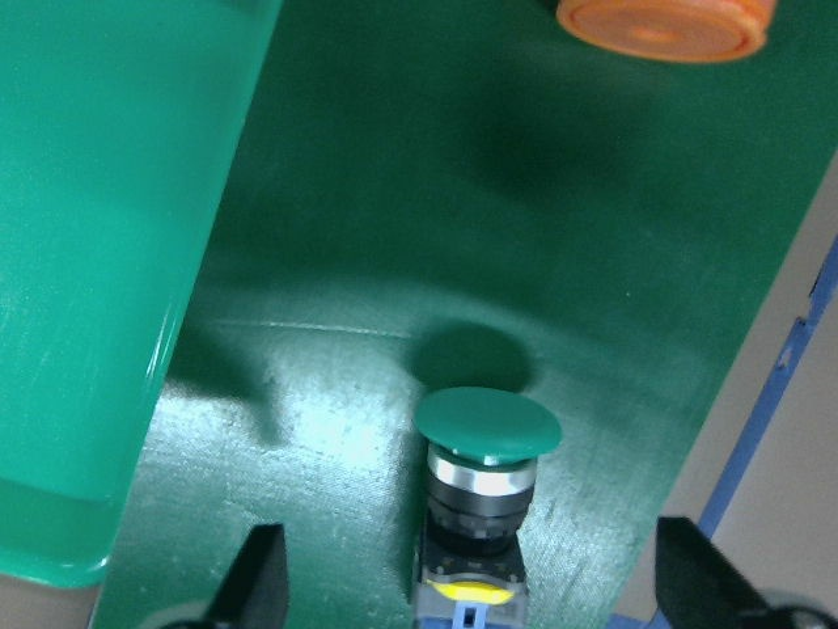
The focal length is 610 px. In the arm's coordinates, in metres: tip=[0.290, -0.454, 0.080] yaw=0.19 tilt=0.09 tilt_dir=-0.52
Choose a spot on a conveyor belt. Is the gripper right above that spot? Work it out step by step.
Conveyor belt: pixel (392, 197)
Where the gripper would land: (466, 534)
Gap right in the image ≈ -0.016 m
Gap up in the image ≈ 0.088 m
Image right, in the arm's axes = (cos(yaw), sin(yaw)) = (cos(0.19), sin(0.19)) = (0.982, 0.189)
Image up, in the arm's axes = (-sin(yaw), cos(yaw)) = (-0.189, 0.982)
Move = gap right · image right + gap up · image up = -0.016 · (0.982, 0.189) + 0.088 · (-0.189, 0.982) = (-0.032, 0.083) m
New position = tip + move = (0.290, -0.454) + (-0.032, 0.083) = (0.258, -0.371) m
Length of the move = √((-0.032)² + 0.083²) = 0.089 m
Lined up (within 0.02 m)? 0.089 ≥ 0.02, so no
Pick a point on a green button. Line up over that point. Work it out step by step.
Green button: pixel (487, 426)
Where the gripper would land: (466, 534)
Gap right in the image ≈ 0.006 m
Gap up in the image ≈ 0.028 m
Image right, in the arm's axes = (cos(yaw), sin(yaw)) = (cos(0.19), sin(0.19)) = (0.982, 0.189)
Image up, in the arm's axes = (-sin(yaw), cos(yaw)) = (-0.189, 0.982)
Move = gap right · image right + gap up · image up = 0.006 · (0.982, 0.189) + 0.028 · (-0.189, 0.982) = (0.001, 0.029) m
New position = tip + move = (0.290, -0.454) + (0.001, 0.029) = (0.291, -0.425) m
Length of the move = √(0.001² + 0.029²) = 0.029 m
Lined up already (within 0.02 m)? 0.029 ≥ 0.02, so no
